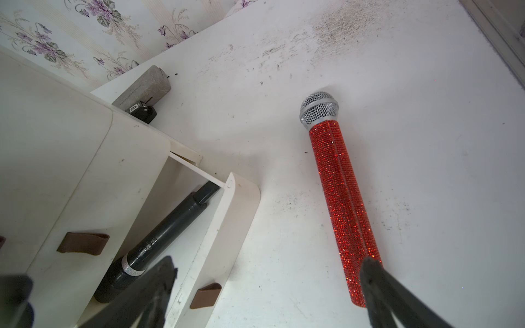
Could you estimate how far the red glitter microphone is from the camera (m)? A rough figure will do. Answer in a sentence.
The camera is separated from the red glitter microphone by 0.20 m.
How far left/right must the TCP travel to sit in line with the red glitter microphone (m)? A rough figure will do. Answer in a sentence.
For the fingers to line up with the red glitter microphone, the hand should shift 0.08 m right.
